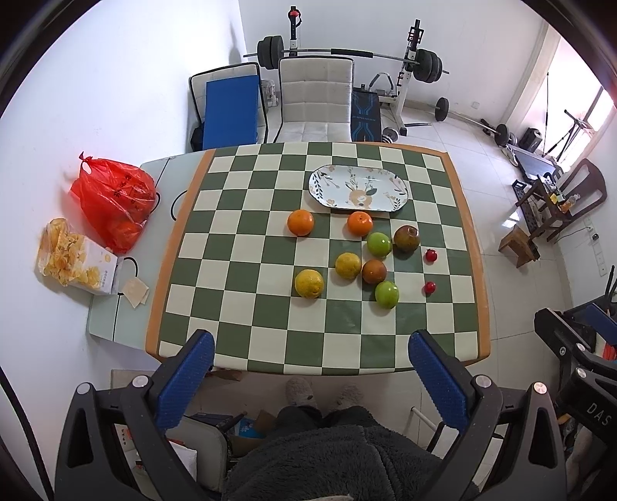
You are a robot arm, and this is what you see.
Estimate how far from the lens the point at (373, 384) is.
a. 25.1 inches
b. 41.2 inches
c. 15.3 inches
b
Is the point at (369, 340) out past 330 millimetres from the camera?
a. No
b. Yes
b
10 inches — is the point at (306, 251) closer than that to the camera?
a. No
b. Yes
a
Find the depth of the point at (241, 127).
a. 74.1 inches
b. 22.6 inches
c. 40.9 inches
c
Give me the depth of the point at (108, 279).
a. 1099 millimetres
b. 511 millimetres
b
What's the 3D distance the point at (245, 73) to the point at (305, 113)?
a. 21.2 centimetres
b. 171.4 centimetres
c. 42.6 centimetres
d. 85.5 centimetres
c
